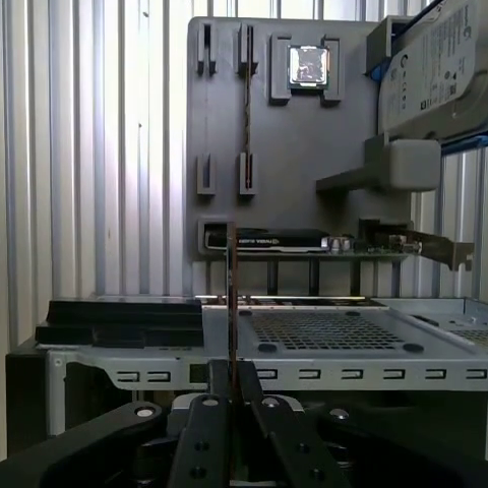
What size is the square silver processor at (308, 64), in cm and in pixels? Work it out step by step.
True span: about 3.5 cm
Edges: (308, 46), (308, 87)
Apparent span = 87 - 46 = 41 px
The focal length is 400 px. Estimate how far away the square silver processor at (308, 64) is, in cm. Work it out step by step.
Depth = focal length * true span / apparent span = 400 * 3.5 / 41 = 34.1 cm
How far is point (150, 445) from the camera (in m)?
0.102
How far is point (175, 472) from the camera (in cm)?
7.7
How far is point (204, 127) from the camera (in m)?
0.354
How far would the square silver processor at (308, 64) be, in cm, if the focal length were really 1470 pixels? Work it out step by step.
Depth = focal length * true span / apparent span = 1470 * 3.5 / 41 = 125.5 cm
